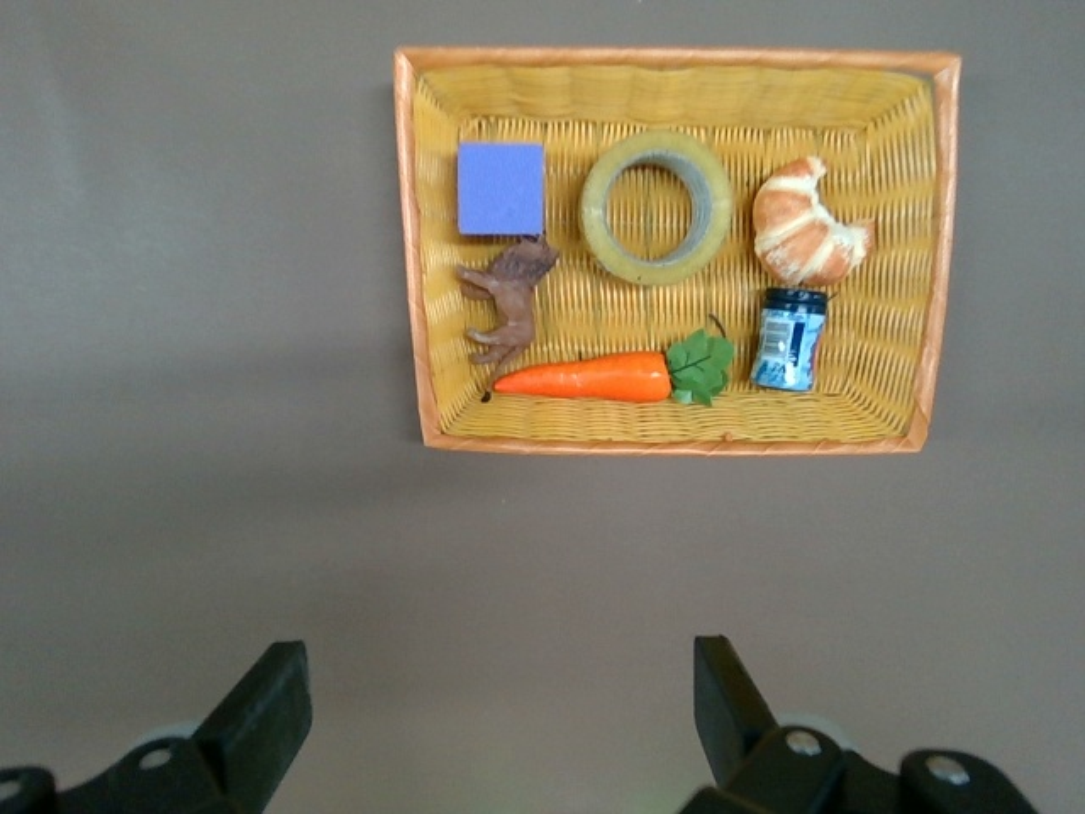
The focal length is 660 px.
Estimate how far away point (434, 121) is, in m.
0.470
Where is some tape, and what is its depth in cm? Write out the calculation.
Pixel: (672, 151)
Edge pixels: (656, 131), (656, 284)
Size in pixels = 284 - 131 = 153 px
Real size ≈ 10.7 cm
Depth = focal length · real size / size in pixels = 660 · 10.7 / 153 = 46.2 cm
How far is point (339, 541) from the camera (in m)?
0.582
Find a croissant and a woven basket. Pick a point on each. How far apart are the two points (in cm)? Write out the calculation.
Croissant: at (804, 246), depth ≈ 48.3 cm
Woven basket: at (872, 111), depth ≈ 48.1 cm
Difference in the image plane ≈ 11.3 cm
Depth difference = 48.3 - 48.1 = 0.2 cm
Straight-line distance = √(difference in the image plane² + depth difference²) = √(11.3² + 0.2²) = 11.3 cm
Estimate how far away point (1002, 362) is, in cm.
55.2
